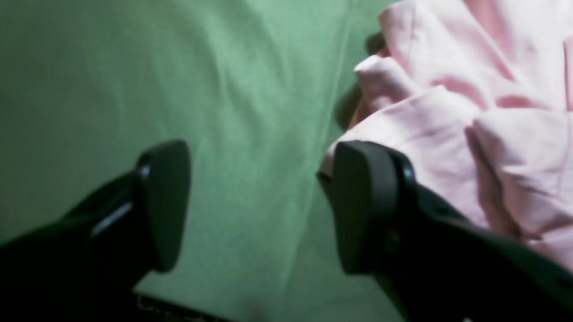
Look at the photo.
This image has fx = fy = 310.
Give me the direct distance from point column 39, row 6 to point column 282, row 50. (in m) 0.181 m
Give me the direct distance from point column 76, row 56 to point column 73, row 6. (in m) 0.041 m
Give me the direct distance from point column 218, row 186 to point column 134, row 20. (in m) 0.140 m
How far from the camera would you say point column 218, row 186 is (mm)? 210 mm
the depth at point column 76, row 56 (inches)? 8.6 in
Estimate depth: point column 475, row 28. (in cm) 23.4 cm
